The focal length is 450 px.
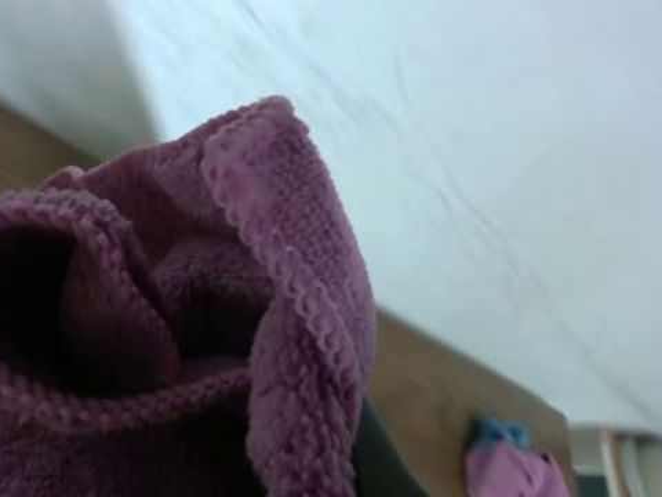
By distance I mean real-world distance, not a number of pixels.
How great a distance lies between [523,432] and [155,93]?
0.619 metres

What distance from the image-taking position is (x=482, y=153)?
0.337 m

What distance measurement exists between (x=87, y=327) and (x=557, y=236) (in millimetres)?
434

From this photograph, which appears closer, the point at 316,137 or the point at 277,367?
the point at 277,367

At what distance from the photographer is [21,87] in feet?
0.924

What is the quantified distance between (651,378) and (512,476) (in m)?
0.423

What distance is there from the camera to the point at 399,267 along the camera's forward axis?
483 millimetres

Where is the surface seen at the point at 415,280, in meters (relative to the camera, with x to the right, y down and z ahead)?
(0.095, 0.037, 0.507)

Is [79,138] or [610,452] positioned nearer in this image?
[79,138]

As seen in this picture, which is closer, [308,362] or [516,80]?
[308,362]

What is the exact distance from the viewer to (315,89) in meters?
0.293

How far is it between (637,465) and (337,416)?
151.0cm

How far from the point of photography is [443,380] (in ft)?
1.991

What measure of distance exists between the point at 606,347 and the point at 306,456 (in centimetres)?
74.8

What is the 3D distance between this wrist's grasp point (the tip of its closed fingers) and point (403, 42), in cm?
23.2

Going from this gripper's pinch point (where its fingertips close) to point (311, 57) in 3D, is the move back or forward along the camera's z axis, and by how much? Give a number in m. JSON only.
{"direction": "forward", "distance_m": 0.179}

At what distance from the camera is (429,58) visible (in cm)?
27.1

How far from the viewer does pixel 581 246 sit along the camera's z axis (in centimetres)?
43.9

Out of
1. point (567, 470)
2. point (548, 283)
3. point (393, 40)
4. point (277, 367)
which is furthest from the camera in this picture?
point (567, 470)

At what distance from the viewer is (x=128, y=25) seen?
0.260 meters

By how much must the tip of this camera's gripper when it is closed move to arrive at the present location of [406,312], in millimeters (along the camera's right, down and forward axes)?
(97, 47, 473)

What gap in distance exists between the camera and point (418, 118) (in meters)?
0.310

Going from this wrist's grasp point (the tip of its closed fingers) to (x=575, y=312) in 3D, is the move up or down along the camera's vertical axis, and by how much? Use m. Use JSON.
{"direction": "down", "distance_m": 0.047}

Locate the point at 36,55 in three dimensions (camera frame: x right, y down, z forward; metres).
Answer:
(-0.184, -0.120, 0.274)

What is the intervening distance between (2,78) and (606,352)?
0.805m

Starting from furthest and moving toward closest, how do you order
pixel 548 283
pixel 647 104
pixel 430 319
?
pixel 430 319, pixel 548 283, pixel 647 104

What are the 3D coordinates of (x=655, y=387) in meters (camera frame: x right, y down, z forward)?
(0.611, 0.261, 0.845)
